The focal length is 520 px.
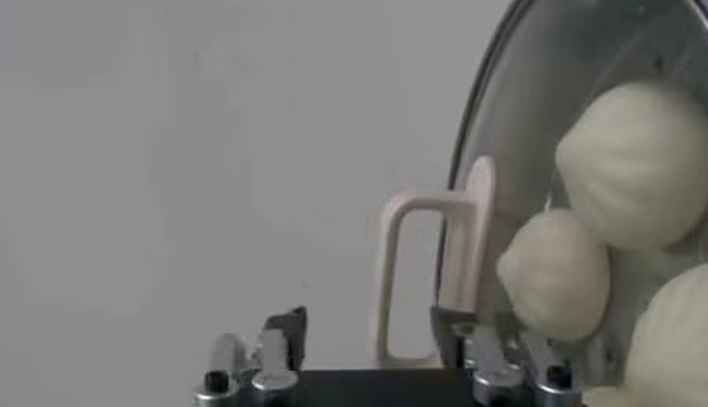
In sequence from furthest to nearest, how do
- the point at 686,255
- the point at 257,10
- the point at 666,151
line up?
1. the point at 257,10
2. the point at 686,255
3. the point at 666,151

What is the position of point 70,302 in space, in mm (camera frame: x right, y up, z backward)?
(-307, -107, -550)

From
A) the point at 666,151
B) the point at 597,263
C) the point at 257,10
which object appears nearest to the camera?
the point at 666,151

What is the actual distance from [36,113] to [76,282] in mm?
183

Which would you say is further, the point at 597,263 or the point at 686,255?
the point at 597,263

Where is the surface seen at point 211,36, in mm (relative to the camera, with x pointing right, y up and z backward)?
(-149, 174, -535)

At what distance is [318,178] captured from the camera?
553mm

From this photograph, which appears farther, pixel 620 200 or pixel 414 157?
pixel 414 157

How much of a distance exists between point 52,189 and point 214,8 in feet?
0.846

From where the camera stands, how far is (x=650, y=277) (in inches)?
10.04

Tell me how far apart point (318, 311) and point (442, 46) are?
0.317 metres

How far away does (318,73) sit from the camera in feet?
1.789

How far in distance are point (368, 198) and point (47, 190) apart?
1.125ft

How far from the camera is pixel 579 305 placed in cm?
27.9

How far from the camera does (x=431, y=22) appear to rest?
55.2 centimetres

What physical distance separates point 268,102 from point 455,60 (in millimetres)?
206

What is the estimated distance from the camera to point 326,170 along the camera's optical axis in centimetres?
55.3

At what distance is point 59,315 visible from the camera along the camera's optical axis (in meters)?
0.551

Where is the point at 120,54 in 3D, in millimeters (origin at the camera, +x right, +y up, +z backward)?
(-245, 156, -533)

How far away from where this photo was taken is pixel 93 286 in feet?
1.803

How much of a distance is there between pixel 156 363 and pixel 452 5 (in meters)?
0.501

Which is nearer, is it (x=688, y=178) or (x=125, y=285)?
(x=688, y=178)

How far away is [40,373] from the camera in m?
0.554
